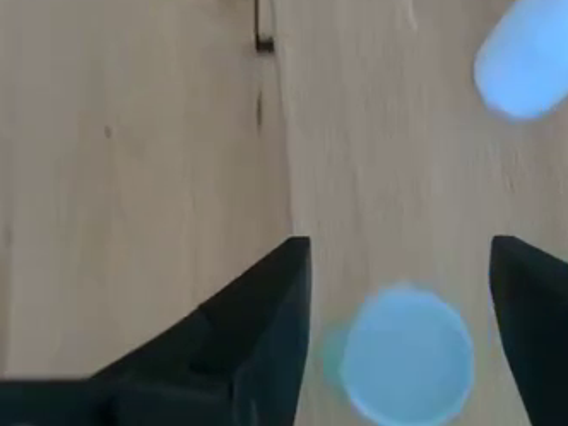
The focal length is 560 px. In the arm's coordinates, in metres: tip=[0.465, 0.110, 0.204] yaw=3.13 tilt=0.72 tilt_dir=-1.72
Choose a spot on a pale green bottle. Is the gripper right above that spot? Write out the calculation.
Pale green bottle: at (399, 358)
Where the gripper would land: (359, 305)
Error right in the image ~ -0.001 m
Error up in the image ~ -0.016 m
Image right, in the arm's axes = (cos(yaw), sin(yaw)) = (cos(3.13), sin(3.13)) = (-1.000, 0.012)
Image up, in the arm's axes = (-sin(yaw), cos(yaw)) = (-0.012, -1.000)
Move = error right * image right + error up * image up = -0.001 * (-1.000, 0.012) + (-0.016) * (-0.012, -1.000) = (0.001, 0.016) m
Goal = tip + move = (0.465, 0.110) + (0.001, 0.016) = (0.466, 0.126) m
Length of the move = sqrt(0.001**2 + 0.016**2) = 0.016 m
Lined up (within 0.02 m)? 0.016 < 0.02, so yes
